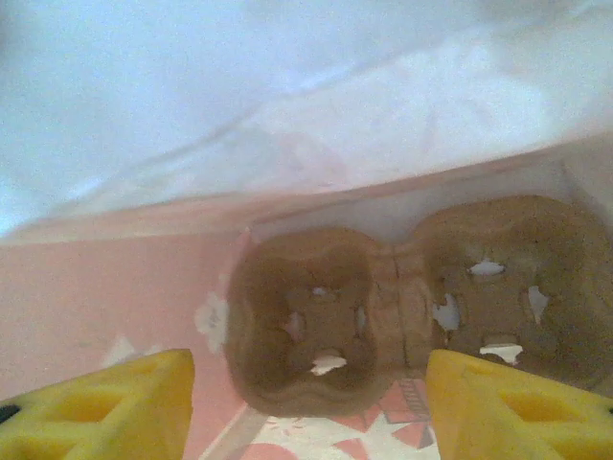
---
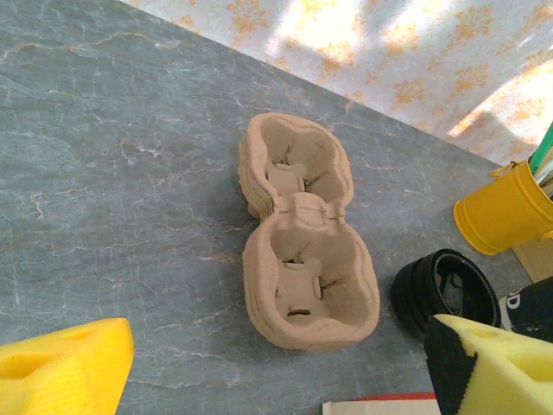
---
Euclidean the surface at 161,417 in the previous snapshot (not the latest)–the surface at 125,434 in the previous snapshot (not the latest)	1.4 centimeters
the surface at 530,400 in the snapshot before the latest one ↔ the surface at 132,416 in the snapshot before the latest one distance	7.3 centimeters
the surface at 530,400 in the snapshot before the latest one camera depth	7.1 centimeters
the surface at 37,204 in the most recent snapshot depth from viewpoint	26.4 centimeters
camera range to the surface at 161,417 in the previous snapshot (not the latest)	7.5 centimeters
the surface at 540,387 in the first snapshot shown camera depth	7.1 centimeters
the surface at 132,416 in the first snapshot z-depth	6.4 centimeters
